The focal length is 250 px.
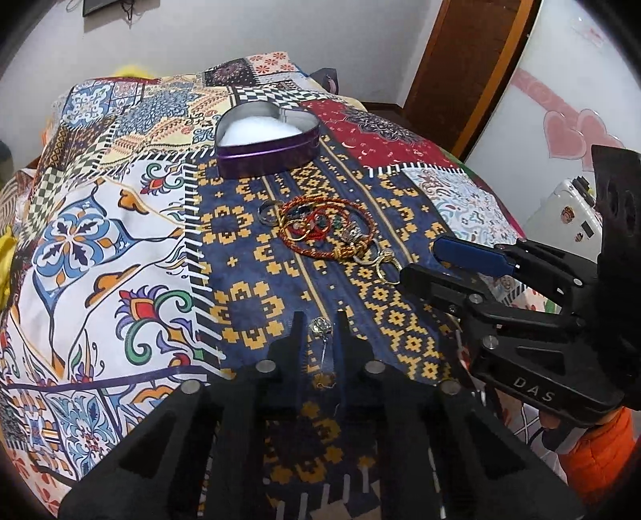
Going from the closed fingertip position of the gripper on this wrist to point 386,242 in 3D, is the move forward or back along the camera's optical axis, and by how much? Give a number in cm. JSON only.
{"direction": "forward", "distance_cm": 4.0}

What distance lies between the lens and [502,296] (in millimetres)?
160

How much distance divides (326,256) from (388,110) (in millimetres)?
2214

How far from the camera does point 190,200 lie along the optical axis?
0.176 metres

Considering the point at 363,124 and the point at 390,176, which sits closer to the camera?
the point at 390,176

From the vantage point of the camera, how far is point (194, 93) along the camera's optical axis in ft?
0.838

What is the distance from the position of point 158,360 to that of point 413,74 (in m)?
2.303

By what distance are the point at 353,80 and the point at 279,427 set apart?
6.499 feet

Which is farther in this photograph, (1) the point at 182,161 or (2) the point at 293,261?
(1) the point at 182,161

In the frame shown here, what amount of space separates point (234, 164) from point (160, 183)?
0.238ft

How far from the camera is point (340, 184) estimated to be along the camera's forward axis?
0.644ft

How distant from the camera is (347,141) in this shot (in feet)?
0.800

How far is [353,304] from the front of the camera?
13.8 centimetres

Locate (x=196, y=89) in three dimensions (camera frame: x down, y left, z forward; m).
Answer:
(-0.252, 0.187, 0.270)

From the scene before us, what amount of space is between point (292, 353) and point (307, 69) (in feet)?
5.595

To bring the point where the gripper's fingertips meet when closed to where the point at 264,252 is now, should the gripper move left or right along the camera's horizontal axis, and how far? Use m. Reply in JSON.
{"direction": "left", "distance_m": 0.036}

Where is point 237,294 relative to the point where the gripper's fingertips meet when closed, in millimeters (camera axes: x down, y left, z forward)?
(-14, 48, 5)

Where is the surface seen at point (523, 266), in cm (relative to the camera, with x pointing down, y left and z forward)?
(0.6, -13.0, 11.9)

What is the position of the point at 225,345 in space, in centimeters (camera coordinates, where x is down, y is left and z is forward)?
(4.3, 4.7, 10.8)

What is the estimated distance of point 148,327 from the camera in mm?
90

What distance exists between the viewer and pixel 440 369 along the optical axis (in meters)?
0.113

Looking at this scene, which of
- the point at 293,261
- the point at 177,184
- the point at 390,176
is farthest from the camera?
the point at 390,176

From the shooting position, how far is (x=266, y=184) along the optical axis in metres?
0.196

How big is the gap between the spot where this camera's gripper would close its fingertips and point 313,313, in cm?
0.6

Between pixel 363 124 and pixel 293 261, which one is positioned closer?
pixel 293 261

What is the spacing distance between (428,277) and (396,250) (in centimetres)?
4.3

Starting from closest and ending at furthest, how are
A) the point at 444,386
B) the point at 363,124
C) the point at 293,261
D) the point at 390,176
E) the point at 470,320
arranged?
the point at 444,386 < the point at 470,320 < the point at 293,261 < the point at 390,176 < the point at 363,124
